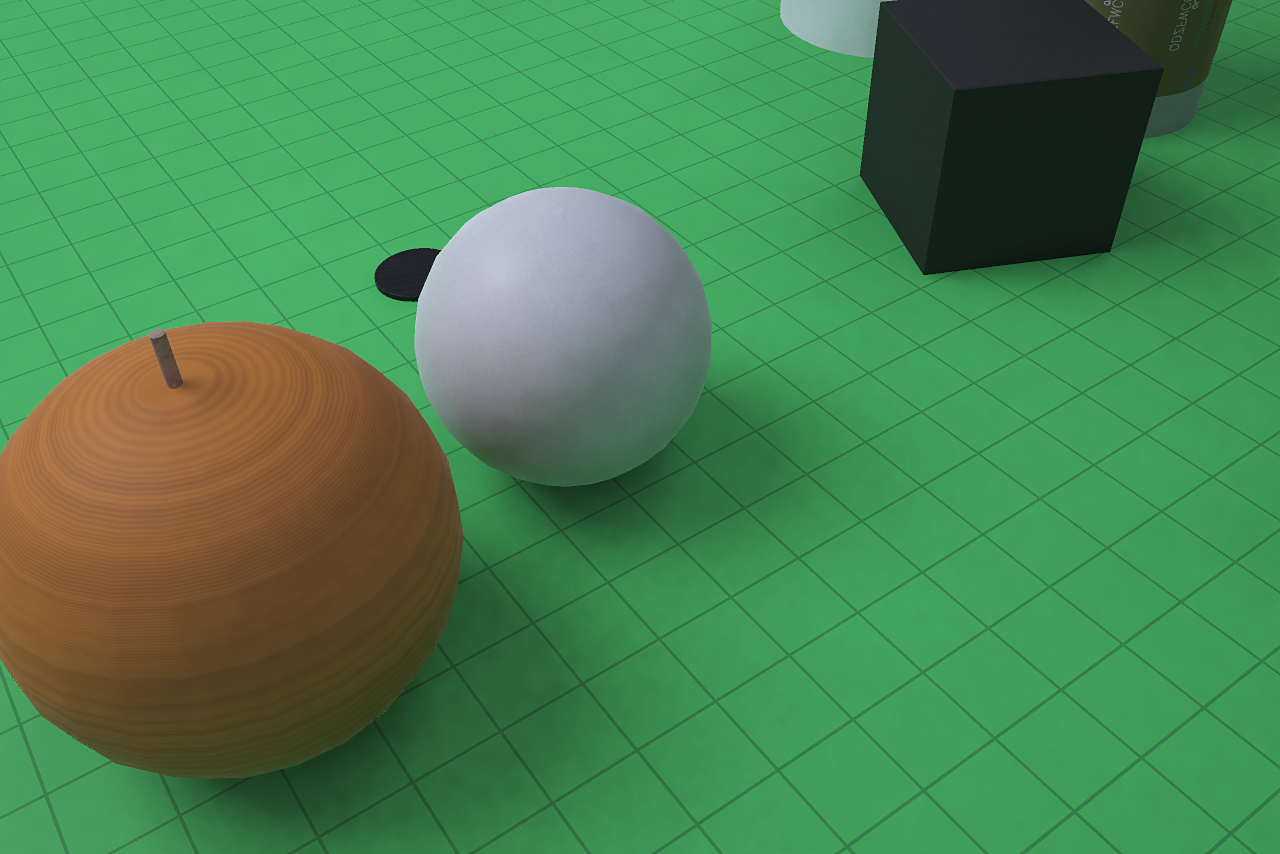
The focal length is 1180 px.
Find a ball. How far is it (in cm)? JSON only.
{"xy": [563, 336], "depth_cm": 23.4}
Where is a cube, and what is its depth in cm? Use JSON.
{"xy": [1003, 129], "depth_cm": 31.3}
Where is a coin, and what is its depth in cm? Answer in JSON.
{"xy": [405, 273], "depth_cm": 34.3}
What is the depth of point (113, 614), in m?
0.175
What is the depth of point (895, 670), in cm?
23.8
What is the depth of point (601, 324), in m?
0.235
